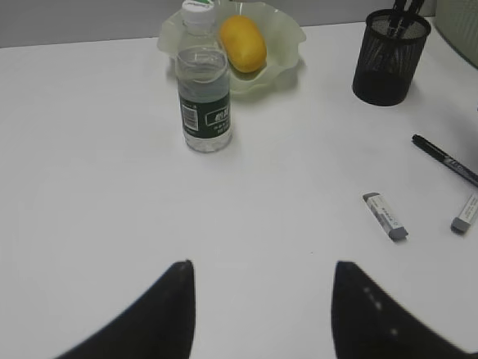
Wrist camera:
[request] Reading the picture as a north-up map, is the bottle near <201, 61> further north than the grey-and-white eraser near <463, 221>?
Options: yes | no
[reply] yes
[request] If a push sent the grey-and-white eraser sliding toward the bottle near <201, 61>, which direction would it head from the camera's viewpoint, left or right?
Options: left | right
[reply] left
[request] To grab the grey-and-white eraser from the side while staying clear of the bottle near <201, 61>, approach from its left or right side, camera's view?
Options: left | right
[reply] right
